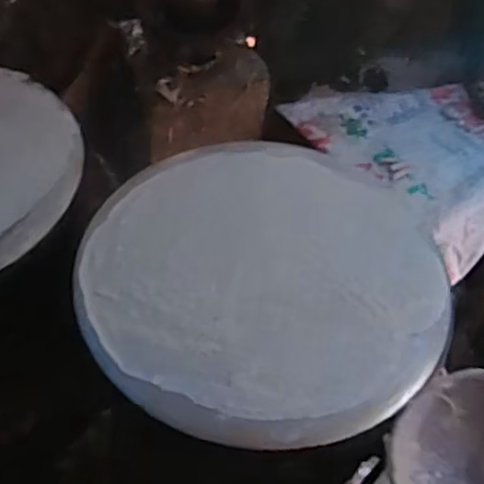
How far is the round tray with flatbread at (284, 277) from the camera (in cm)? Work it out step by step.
Endpoints: (72, 289), (451, 289)
True size ≈ 39.2 cm
Size in the image = 451 - 72 = 379 px
Focal length ≈ 650 px
Distance from the camera = focal length * true size / size in the image = 650 * 39.2 / 379 = 67.2 cm
